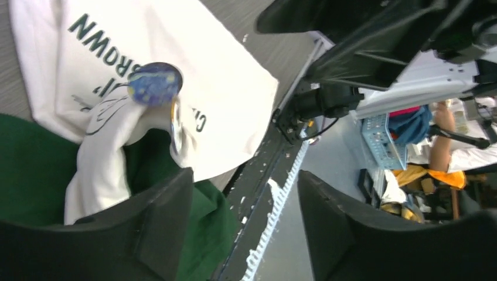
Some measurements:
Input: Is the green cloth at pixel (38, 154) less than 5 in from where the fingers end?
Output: no
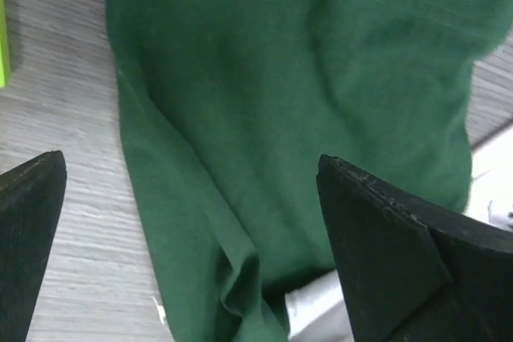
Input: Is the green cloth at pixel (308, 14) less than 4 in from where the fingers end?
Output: yes
